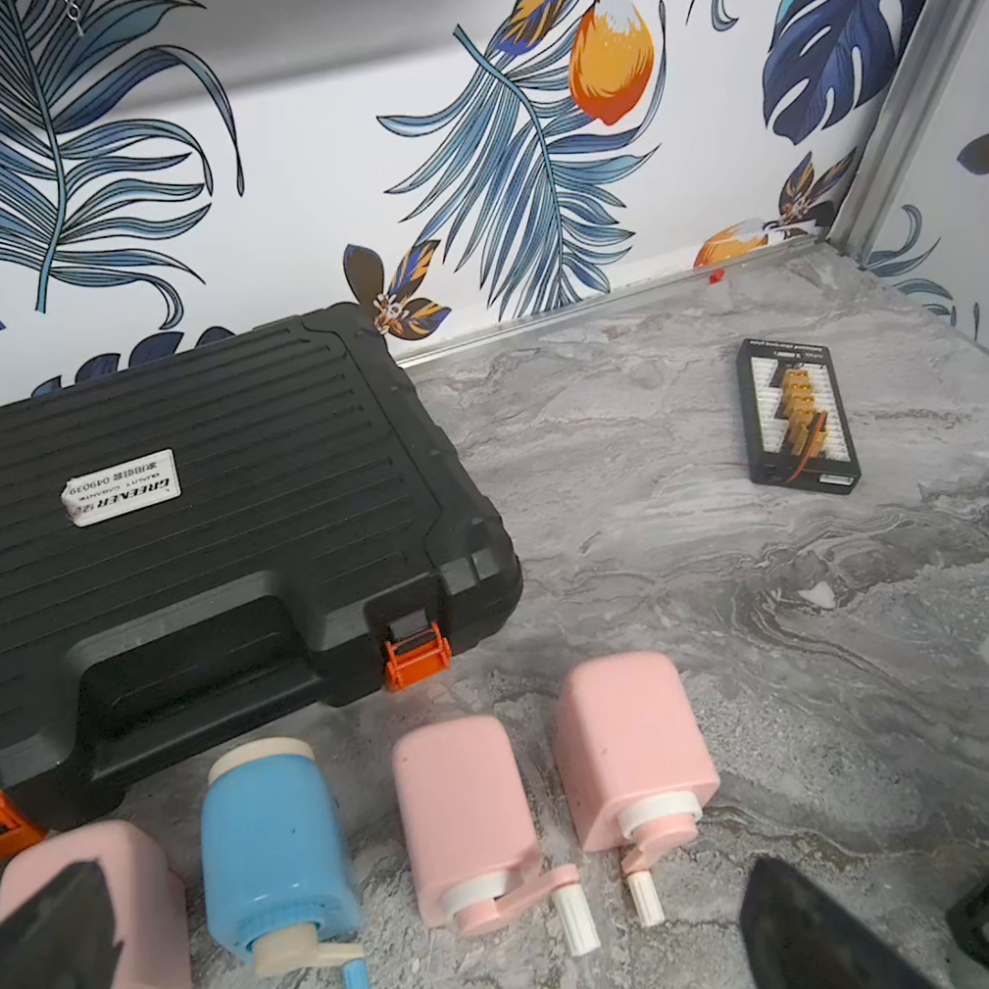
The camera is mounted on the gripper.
sideways offset the black case near [34, 655] vs gripper
Roughly is fine.
Answer:
196 mm to the left to line up with the black case near [34, 655].
Forward distance along the tool axis, fingertips to the black case near [34, 655]? Roughly is fine.
Answer:
Still 202 mm.
